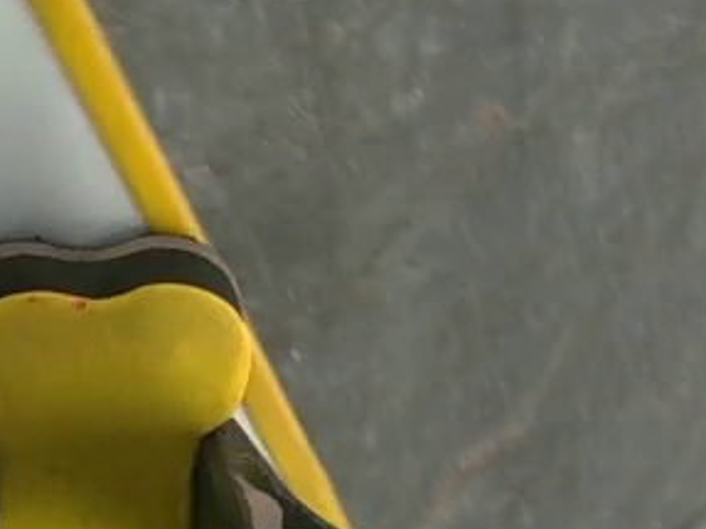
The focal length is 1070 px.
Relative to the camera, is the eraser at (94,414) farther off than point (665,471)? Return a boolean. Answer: false
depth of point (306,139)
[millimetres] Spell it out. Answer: three hundred ninety-two millimetres
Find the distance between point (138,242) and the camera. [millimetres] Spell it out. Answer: one hundred twenty-nine millimetres
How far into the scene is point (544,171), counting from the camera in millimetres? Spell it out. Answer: five hundred twenty-seven millimetres
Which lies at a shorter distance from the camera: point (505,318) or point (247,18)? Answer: point (247,18)
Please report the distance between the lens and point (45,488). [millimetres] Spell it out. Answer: one hundred twenty-two millimetres
